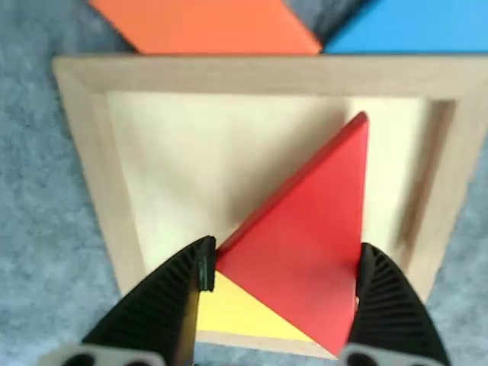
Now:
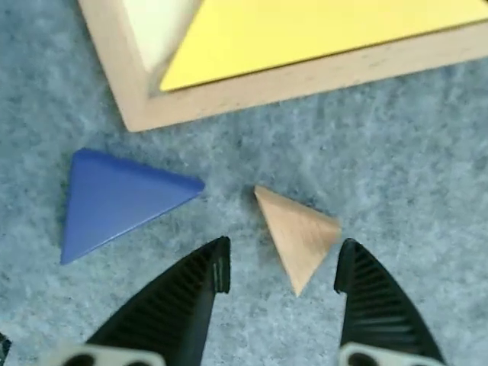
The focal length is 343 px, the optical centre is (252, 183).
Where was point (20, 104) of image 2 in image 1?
[73, 278]
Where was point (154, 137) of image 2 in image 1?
hidden
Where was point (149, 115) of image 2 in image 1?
hidden
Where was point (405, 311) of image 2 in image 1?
on the gripper
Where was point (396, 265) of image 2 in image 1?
out of view
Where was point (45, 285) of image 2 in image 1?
out of view
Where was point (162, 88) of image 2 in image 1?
hidden
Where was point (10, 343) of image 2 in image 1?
out of view
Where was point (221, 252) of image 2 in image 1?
on the gripper
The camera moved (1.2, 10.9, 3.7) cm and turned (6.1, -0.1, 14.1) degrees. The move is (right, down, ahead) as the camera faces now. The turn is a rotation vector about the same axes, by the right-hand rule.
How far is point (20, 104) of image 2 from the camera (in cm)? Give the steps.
In image 1: (73, 278)
Lens distortion: small
Without the rotation = (73, 278) rotated by (-6.1, 0.1, -14.1) degrees = (100, 361)
Disparity in y = 361 - 104 = 257 px
Pixels from centre = 361 - 183 = 178 px
Depth = (focal length * move down - pixels from centre * move ahead) / disparity = (343 * 10.9 - 178 * 3.7) / 257 = (3738.7 - 658.6) / 257 = 3080.1 / 257 = 12.0 cm
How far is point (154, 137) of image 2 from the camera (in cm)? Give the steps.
In image 1: hidden, so can't triangulate
Depth by eye ≈ 12.3 cm
